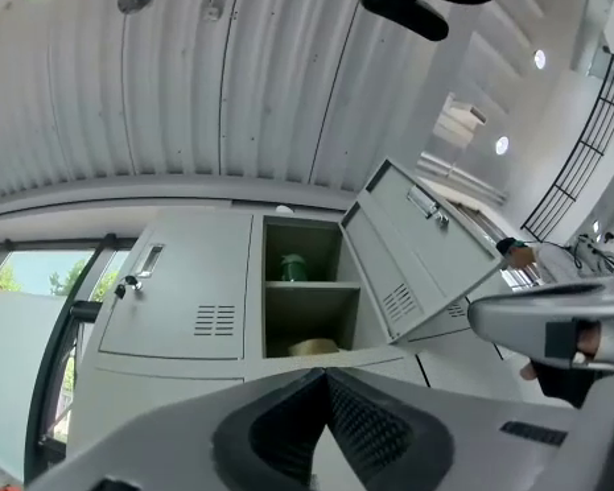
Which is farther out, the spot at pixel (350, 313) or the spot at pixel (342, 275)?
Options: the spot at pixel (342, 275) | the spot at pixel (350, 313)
the spot at pixel (342, 275)

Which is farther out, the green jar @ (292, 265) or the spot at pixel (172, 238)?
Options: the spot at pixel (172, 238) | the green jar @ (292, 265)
the green jar @ (292, 265)

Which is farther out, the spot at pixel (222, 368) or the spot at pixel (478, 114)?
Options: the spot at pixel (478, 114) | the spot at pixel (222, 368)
the spot at pixel (478, 114)

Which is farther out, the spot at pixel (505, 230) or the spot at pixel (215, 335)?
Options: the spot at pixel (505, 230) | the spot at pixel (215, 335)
the spot at pixel (505, 230)

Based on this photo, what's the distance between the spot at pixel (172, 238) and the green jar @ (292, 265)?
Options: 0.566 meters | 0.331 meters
0.331 meters

